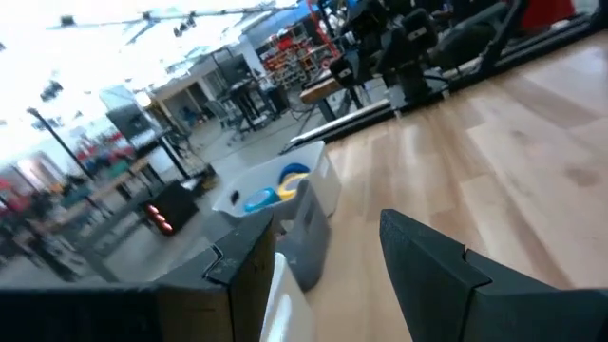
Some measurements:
**Does the camera see point (150, 116) at a greater distance than point (249, 138)? Yes or no?**
No

**nearer the camera? point (106, 177) or point (549, 184)**
Point (549, 184) is closest.

**From where this photo was taken, how far away is point (157, 113)?**
I'd estimate 15.5 feet.

**what is distance of point (279, 274) to the camera**
I'd say 0.9 feet.

